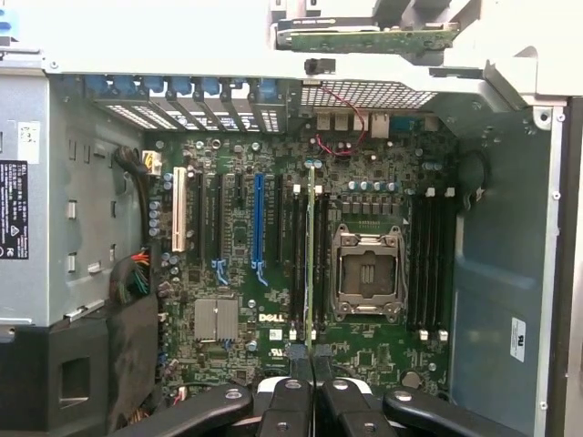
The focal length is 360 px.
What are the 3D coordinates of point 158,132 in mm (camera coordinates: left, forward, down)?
(139, 373, -94)

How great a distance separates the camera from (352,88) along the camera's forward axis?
28.4 centimetres

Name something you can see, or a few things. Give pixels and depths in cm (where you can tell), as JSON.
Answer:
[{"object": "ram", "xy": [311, 245]}, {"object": "CPU socket", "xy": [367, 274], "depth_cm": 37.6}]

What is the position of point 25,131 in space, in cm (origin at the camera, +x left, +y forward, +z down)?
(17.1, 22.8, -5.9)

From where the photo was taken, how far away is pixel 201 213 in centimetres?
36.9

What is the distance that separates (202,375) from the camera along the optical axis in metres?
0.382

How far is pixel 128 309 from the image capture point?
0.295 m

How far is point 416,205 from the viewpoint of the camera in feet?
1.228

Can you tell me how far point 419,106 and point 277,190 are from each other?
157 mm

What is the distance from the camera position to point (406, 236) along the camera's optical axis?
0.377m

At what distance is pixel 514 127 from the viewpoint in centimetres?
26.9

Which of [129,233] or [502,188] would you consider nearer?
[502,188]

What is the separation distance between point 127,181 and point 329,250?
0.209 meters

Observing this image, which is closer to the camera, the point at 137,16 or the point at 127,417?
the point at 127,417

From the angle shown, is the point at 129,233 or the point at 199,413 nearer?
the point at 199,413

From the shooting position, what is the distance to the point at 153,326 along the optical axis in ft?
1.136

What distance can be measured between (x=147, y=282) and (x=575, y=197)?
357 millimetres

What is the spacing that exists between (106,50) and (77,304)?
7.08 inches
